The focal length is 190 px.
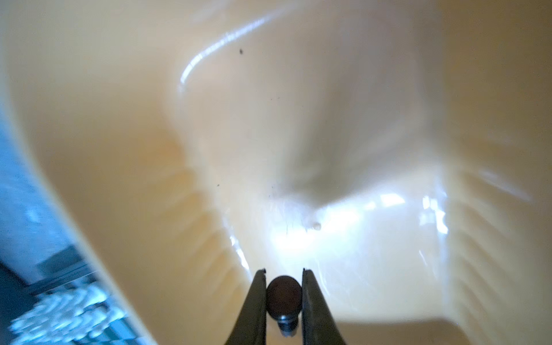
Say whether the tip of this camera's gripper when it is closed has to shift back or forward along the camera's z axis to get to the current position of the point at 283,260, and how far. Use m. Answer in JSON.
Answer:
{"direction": "forward", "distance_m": 0.044}

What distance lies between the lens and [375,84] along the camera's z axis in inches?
3.53

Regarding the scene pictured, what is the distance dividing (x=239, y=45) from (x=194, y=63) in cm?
2.9

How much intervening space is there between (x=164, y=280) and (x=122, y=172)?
0.06 m

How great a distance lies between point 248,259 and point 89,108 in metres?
0.12

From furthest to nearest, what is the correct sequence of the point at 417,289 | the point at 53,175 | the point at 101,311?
the point at 101,311, the point at 417,289, the point at 53,175

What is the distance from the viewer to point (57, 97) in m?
0.07

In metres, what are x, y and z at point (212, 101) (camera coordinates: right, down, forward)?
(-0.042, -0.037, 0.113)

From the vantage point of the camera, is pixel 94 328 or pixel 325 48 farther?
pixel 94 328

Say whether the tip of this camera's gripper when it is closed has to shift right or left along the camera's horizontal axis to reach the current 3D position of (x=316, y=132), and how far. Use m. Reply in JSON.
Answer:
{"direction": "right", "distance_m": 0.018}

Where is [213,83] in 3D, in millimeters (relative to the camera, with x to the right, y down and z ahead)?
(-40, -45, 109)

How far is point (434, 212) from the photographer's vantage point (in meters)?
0.10

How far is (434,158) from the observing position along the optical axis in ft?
0.30

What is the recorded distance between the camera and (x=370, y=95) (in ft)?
0.30

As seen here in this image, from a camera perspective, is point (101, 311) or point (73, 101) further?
point (101, 311)

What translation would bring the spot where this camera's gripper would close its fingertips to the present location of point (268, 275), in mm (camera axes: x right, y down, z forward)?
(-11, 25, 53)

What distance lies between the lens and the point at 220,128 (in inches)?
4.62

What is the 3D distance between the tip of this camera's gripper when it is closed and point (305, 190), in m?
0.05

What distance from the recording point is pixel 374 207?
0.353 ft

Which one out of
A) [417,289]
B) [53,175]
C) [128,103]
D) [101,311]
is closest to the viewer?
[53,175]

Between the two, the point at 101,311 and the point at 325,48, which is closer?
the point at 325,48

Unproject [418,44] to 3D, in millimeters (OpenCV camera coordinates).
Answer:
(56, -49, 81)

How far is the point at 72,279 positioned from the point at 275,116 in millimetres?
258

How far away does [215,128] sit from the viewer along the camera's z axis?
11.8 cm

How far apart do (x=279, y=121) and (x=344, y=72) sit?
0.04 meters

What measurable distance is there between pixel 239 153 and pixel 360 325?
0.14 metres

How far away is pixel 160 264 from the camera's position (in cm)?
10.1
